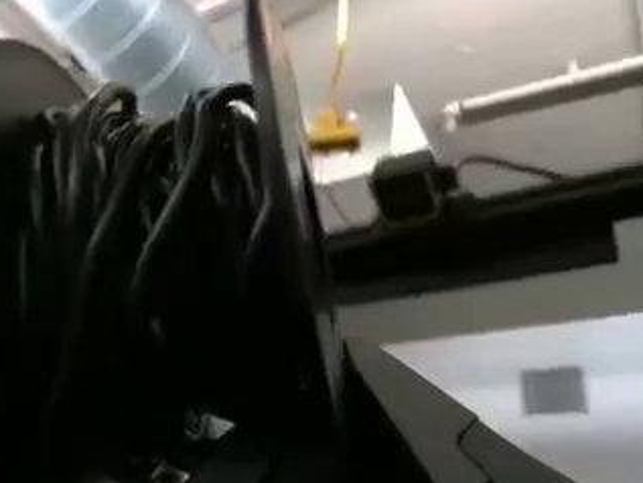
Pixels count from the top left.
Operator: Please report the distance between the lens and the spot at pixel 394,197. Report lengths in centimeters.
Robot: 49.3
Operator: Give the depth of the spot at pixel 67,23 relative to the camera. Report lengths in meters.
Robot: 1.398
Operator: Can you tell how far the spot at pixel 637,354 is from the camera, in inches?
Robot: 128.3
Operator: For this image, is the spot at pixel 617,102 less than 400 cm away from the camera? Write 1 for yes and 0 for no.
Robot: 1
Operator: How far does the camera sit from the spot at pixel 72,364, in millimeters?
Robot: 95
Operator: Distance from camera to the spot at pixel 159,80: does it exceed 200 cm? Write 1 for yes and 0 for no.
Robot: 0
